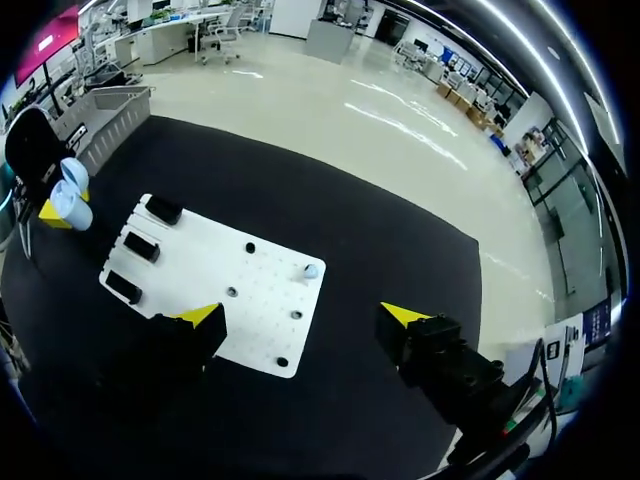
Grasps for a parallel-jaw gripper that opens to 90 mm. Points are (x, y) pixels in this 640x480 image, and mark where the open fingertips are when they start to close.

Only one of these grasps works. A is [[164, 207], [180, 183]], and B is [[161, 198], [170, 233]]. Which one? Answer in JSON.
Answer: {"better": "B", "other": "finger_hits_object"}

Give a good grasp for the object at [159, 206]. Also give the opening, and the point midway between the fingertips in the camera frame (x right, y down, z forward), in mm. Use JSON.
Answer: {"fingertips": [[158, 229], [175, 202]], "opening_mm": 47, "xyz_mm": [-196, -25, 247]}

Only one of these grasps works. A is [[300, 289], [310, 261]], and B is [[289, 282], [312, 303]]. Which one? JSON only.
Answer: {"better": "A", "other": "misses"}

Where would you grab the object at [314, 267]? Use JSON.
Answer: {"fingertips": [[296, 265], [318, 285]]}

